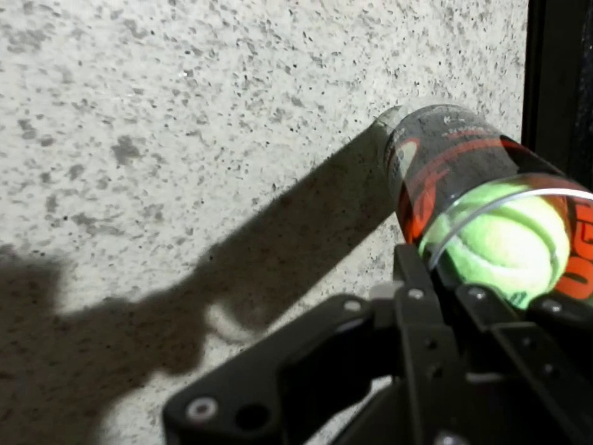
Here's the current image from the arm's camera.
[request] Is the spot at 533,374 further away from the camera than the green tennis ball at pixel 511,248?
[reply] no
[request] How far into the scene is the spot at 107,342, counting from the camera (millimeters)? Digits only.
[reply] 295
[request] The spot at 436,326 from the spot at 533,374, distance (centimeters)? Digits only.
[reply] 2.3
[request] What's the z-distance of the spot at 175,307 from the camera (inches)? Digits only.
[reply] 12.3
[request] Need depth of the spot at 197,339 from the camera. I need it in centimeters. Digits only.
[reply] 33.0
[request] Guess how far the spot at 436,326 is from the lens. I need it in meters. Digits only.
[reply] 0.103
